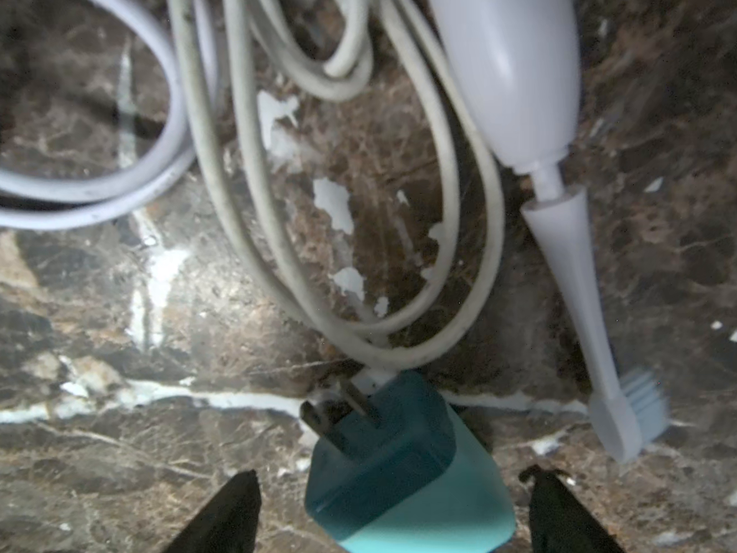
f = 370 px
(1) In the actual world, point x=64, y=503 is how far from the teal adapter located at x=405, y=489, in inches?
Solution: 4.7
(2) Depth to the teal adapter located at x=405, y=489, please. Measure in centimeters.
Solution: 9.0
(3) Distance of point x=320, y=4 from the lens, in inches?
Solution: 3.3
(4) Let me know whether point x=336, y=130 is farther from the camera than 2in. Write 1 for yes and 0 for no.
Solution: 1
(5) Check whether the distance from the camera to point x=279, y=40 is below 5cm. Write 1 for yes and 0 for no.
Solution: 0
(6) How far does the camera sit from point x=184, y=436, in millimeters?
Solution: 120
